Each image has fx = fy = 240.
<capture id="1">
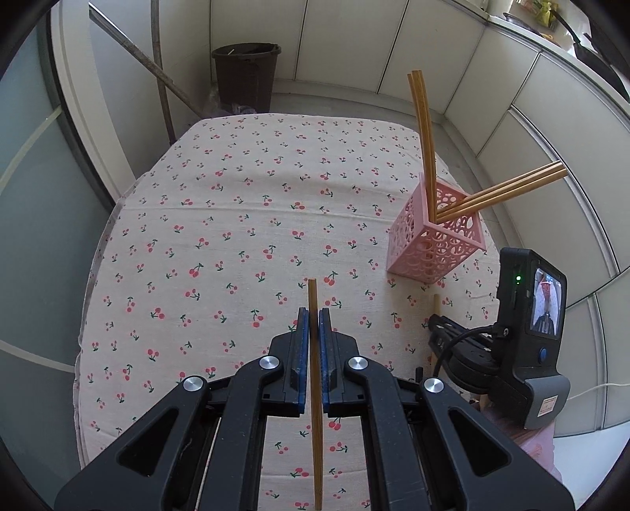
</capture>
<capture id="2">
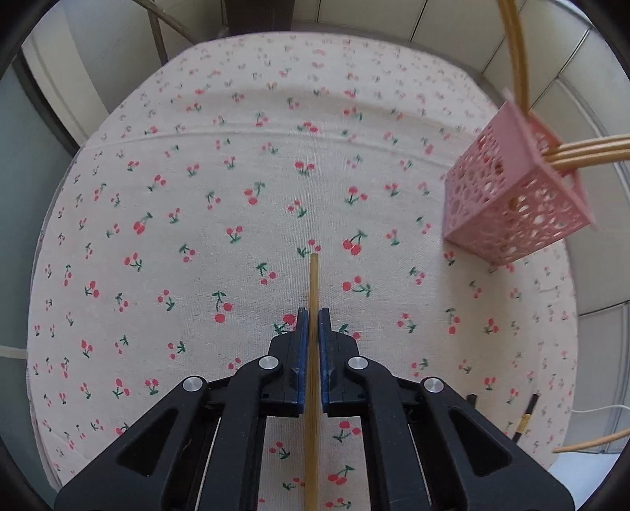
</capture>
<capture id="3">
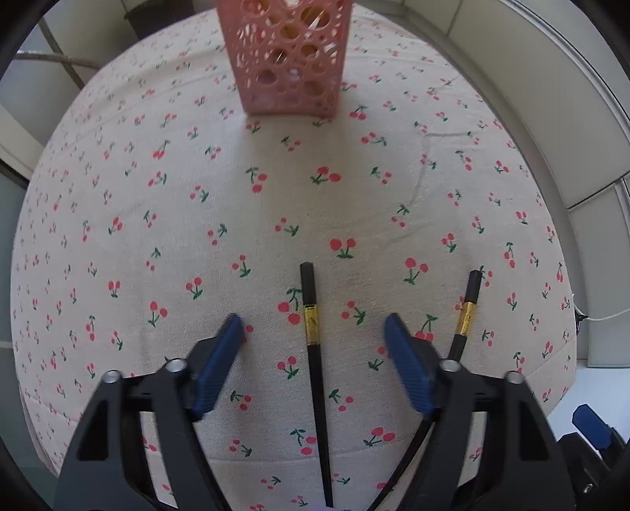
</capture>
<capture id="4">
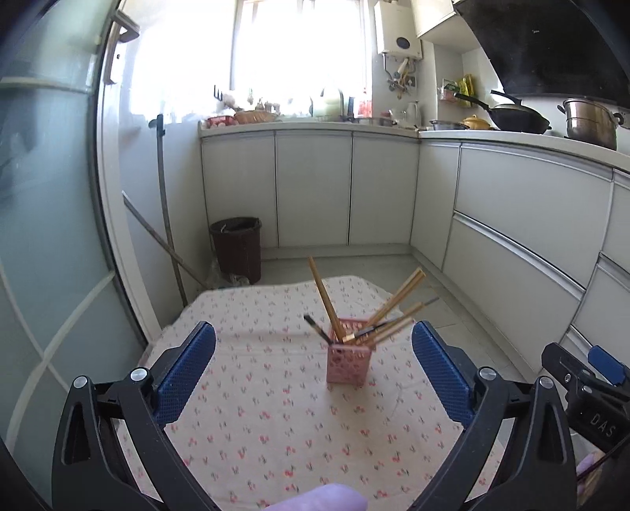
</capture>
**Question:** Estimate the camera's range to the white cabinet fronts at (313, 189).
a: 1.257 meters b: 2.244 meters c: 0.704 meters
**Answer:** a

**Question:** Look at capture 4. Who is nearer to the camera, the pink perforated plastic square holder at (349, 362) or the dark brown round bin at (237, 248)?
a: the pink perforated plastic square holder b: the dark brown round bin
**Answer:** a

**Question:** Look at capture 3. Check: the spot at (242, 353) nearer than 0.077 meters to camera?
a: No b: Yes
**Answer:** a

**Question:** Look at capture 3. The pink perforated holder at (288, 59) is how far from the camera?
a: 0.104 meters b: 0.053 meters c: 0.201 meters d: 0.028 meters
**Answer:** a

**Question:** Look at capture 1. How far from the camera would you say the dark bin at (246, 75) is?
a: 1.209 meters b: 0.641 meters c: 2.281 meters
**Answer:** b

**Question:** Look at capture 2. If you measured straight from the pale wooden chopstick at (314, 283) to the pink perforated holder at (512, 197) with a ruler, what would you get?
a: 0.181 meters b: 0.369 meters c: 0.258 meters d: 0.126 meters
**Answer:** d

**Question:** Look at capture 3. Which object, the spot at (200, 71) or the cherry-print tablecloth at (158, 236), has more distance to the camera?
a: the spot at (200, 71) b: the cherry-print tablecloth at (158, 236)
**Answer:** a

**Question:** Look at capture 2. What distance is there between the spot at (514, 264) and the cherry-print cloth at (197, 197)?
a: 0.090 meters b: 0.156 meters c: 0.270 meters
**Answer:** c

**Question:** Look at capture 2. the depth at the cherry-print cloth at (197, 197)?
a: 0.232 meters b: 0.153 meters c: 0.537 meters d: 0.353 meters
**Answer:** b

